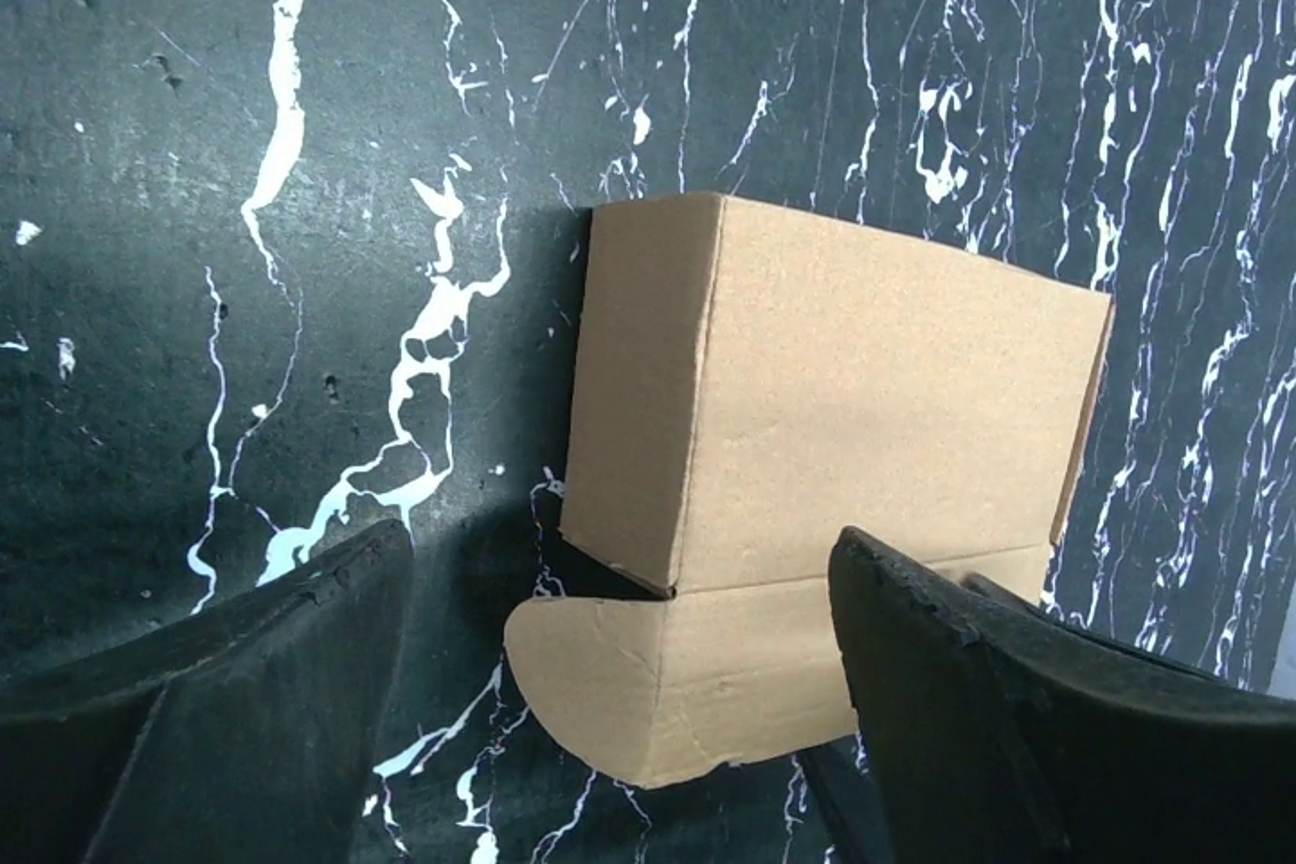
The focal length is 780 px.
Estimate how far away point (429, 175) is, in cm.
18.5
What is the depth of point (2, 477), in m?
0.150
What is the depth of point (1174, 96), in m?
0.370
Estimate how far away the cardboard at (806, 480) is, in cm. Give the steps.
Actual size ≈ 14.2 cm
Edge pixels: (746, 760), (861, 227)
Size in the image = √((861 - 746)² + (760 - 227)²) = 545 px
Distance from the camera = focal length × actual size / size in the image = 780 × 14.2 / 545 = 20.3 cm
